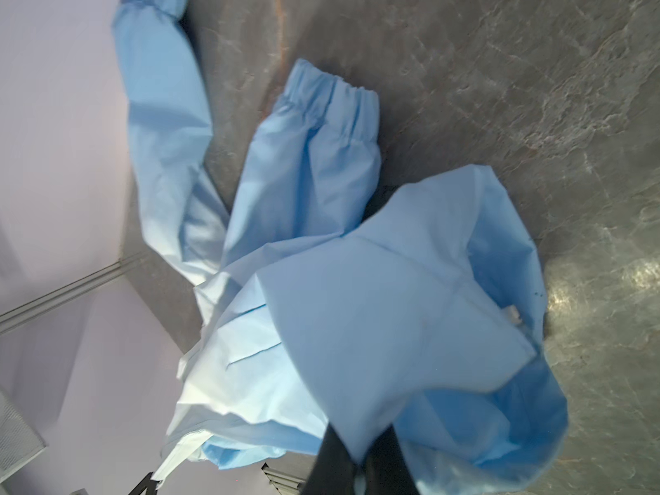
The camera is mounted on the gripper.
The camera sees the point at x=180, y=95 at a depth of 31 centimetres.
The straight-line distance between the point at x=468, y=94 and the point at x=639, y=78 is 8 centimetres.
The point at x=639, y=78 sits 12 centimetres from the camera.
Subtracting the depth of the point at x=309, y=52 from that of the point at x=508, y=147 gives -5 centimetres.
